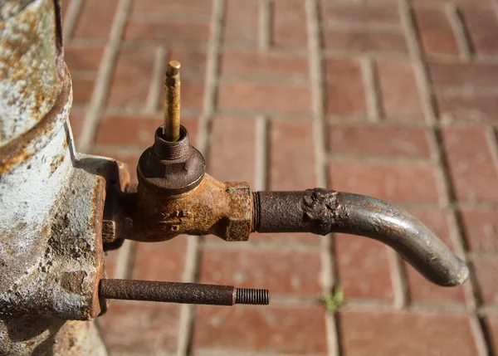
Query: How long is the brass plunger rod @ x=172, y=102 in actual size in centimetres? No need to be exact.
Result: approx. 4 centimetres
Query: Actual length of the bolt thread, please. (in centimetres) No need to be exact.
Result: approx. 2 centimetres
